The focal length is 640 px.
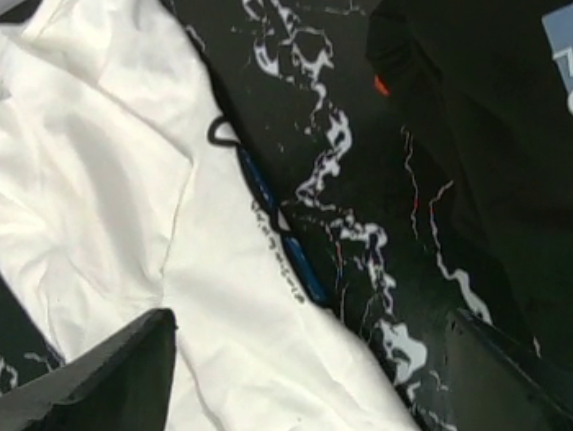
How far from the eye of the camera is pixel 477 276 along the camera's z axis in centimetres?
40.2

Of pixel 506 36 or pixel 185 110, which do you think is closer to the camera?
pixel 506 36

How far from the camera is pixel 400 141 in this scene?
0.42 metres

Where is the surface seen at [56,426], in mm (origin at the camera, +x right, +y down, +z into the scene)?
(-30, 27, 83)

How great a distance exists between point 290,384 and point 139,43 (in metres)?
0.27

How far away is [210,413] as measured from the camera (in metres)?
0.46

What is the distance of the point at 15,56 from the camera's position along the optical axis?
0.50 meters

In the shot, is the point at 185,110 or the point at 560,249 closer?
the point at 560,249

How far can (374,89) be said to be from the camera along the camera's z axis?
42.7 cm

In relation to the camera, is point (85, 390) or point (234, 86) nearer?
point (85, 390)

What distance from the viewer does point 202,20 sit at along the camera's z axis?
471 mm

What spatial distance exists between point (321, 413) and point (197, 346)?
0.10 m

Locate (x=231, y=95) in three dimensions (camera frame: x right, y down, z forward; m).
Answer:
(-0.039, -0.085, 0.463)

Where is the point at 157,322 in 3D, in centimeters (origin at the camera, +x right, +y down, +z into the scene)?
(-2.7, 2.2, 13.4)

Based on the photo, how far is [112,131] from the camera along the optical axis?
1.564 ft

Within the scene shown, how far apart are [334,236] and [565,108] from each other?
0.19m

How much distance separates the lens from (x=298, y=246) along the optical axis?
1.417ft

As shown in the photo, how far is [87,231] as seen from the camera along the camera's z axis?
0.47m

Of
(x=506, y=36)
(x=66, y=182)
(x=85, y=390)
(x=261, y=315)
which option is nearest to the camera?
(x=85, y=390)

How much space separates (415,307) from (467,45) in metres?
0.18

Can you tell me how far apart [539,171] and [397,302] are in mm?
154

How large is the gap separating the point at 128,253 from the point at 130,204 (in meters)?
0.04

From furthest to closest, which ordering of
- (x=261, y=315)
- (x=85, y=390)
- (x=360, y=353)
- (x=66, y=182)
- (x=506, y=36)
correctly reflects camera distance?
(x=66, y=182) > (x=261, y=315) > (x=360, y=353) > (x=506, y=36) > (x=85, y=390)
